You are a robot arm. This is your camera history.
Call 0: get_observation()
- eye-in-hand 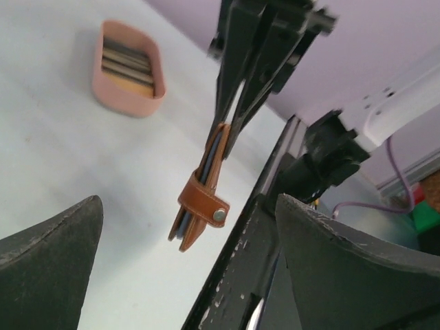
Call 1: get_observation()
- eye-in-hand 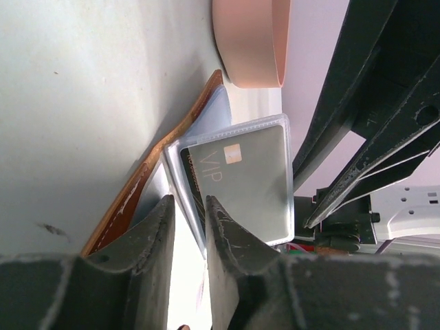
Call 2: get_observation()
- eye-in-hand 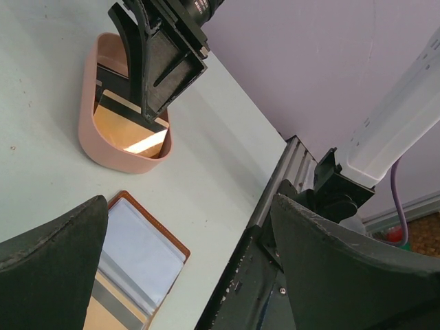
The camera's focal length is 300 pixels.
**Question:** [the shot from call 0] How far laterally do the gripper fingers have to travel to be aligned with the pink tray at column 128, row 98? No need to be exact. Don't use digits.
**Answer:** Left by eight centimetres

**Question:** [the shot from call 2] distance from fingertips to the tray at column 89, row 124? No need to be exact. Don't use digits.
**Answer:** Nineteen centimetres

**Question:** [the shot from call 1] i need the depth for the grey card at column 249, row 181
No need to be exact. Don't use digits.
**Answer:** Sixteen centimetres

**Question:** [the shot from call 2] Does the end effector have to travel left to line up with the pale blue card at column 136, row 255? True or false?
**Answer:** True

